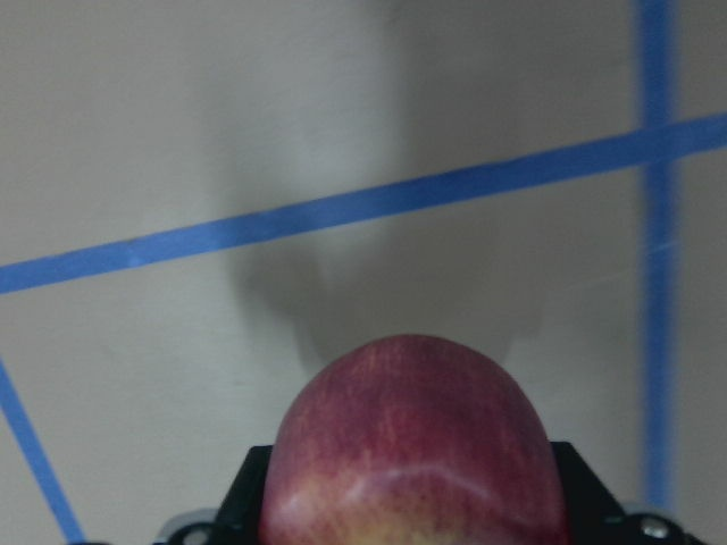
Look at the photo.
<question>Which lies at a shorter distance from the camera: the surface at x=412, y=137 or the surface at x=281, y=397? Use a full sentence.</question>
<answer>Of the surface at x=412, y=137 and the surface at x=281, y=397, the lower depth value goes to the surface at x=412, y=137.</answer>
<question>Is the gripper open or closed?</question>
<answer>The gripper is partly open, with its fingers spread around the object between them.</answer>
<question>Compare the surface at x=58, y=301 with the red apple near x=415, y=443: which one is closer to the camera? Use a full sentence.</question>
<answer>Of the surface at x=58, y=301 and the red apple near x=415, y=443, the shallower in depth is the red apple near x=415, y=443.</answer>
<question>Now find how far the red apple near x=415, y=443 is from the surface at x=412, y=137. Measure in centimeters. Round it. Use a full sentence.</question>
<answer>The estimated distance from the red apple near x=415, y=443 to the surface at x=412, y=137 is 9 centimeters.</answer>
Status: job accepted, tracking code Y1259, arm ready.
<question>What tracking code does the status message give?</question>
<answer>Y1259</answer>
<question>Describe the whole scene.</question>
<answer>A dark red apple with a yellowish patch sits between the dark fingers of a gripper at the bottom of the view. Behind it is a pale, blurry surface marked with crossing blue lines, with a soft shadow on it.</answer>
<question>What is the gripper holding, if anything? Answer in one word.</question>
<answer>Apple</answer>
